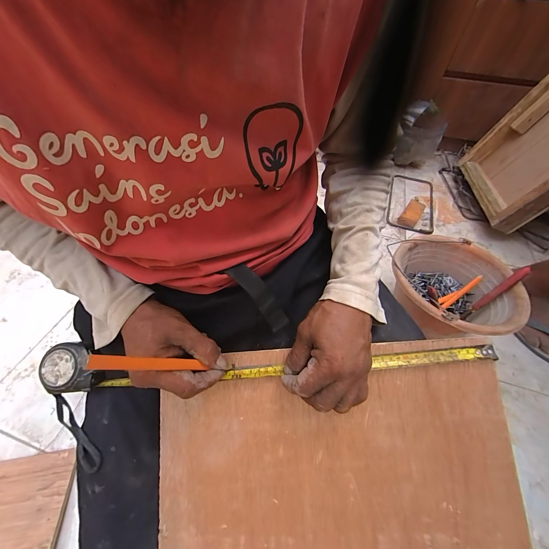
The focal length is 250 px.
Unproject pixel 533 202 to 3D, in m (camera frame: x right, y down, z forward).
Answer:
(0.741, -0.205, 0.719)

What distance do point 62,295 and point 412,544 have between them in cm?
80.3

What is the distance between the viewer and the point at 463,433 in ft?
0.936

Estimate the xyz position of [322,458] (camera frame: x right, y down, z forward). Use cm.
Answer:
(5.6, 21.4, 29.2)

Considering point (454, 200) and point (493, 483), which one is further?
point (454, 200)

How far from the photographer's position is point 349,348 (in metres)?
0.245

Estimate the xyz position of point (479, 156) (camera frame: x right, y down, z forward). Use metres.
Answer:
(0.775, -0.446, 0.951)

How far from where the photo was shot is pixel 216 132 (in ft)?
0.613

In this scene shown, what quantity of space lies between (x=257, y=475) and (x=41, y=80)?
392mm

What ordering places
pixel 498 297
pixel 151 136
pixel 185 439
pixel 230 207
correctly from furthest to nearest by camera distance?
pixel 498 297 > pixel 185 439 > pixel 230 207 > pixel 151 136

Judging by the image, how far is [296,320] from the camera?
33.8 centimetres

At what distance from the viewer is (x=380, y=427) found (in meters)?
0.293

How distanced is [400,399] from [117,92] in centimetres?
38.2

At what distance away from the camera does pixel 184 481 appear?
0.296m

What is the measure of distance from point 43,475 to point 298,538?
1.385ft

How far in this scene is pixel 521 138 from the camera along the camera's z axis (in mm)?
854

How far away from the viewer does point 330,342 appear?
247 mm

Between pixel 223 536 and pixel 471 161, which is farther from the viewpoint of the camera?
pixel 471 161

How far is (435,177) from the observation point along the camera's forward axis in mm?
1057

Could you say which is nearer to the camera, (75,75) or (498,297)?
(75,75)

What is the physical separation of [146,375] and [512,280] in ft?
2.256

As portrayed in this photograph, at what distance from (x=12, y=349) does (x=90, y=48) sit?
68.4 centimetres

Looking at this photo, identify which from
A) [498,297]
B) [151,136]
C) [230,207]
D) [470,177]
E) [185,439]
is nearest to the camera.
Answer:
[151,136]
